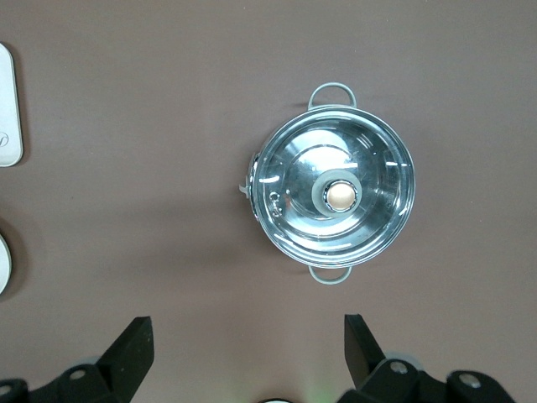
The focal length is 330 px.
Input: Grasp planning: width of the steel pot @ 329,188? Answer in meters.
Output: 0.241 meters
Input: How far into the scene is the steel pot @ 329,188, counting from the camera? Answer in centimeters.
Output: 43.5 centimeters
